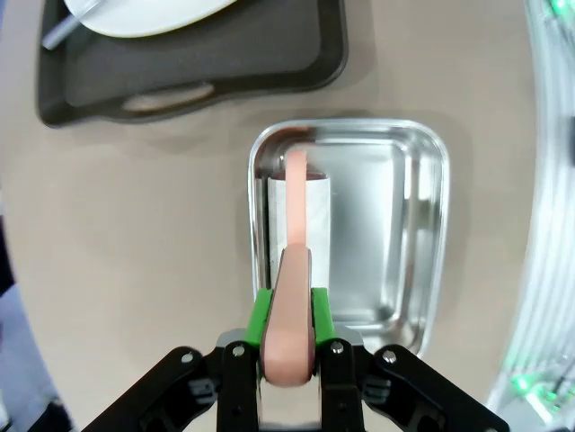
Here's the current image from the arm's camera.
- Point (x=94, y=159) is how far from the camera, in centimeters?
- 27.3 cm.
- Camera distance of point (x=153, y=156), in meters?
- 0.266 m.
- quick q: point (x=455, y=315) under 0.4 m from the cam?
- Yep.
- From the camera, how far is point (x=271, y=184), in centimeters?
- 20.9 cm.
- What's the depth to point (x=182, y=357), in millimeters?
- 98 mm.
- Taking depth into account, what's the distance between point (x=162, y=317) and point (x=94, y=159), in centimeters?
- 16.9 cm.
